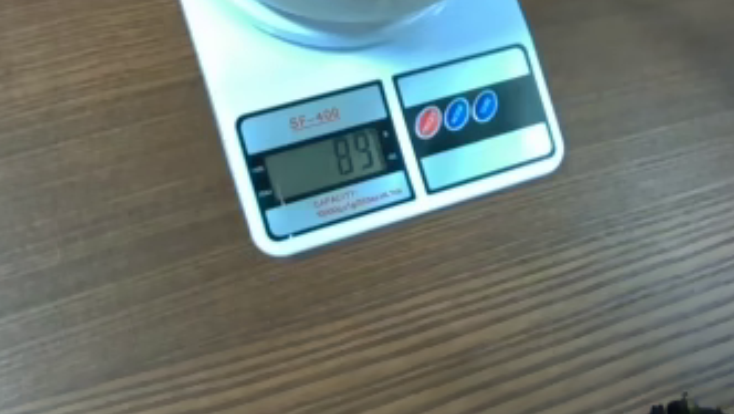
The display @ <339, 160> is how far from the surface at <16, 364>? About 0.157 m, straight-line.
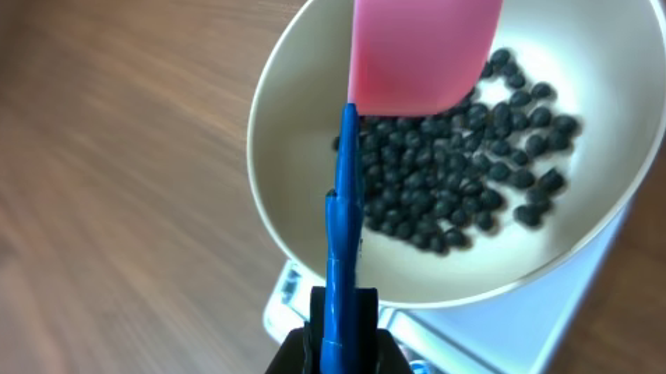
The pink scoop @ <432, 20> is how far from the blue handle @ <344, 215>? About 0.057 m, straight-line.
